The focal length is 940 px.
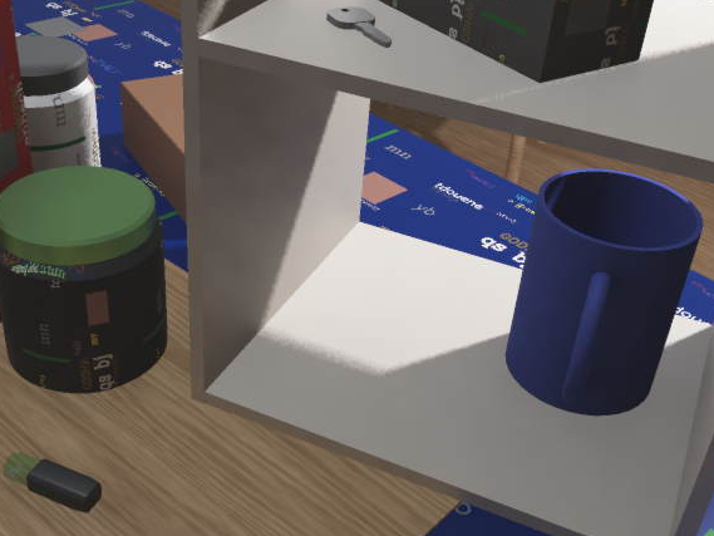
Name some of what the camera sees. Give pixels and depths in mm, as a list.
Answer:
- key (358,23): 415 mm
- plug (54,481): 437 mm
- mug (601,276): 455 mm
- jar (80,278): 459 mm

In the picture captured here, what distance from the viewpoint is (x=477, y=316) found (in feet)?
1.897

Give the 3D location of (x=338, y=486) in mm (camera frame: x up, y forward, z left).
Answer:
(-108, 465, 9)

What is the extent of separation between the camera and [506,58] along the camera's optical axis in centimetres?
39.0

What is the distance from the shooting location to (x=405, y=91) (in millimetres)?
366

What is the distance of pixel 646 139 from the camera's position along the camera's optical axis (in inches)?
13.44

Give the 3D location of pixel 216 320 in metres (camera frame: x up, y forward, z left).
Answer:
(-0.028, 0.490, 0.074)

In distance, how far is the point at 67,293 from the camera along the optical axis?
1.514 feet

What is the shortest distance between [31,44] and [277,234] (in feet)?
0.638

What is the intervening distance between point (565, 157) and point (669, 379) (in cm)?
168.4

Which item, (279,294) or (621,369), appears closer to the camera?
(621,369)

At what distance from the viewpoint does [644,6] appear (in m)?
0.392

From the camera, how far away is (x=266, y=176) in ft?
1.629

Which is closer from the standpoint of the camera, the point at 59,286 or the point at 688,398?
the point at 59,286

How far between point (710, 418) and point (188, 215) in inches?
10.03

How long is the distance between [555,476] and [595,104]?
198 millimetres

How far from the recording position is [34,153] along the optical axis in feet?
1.820
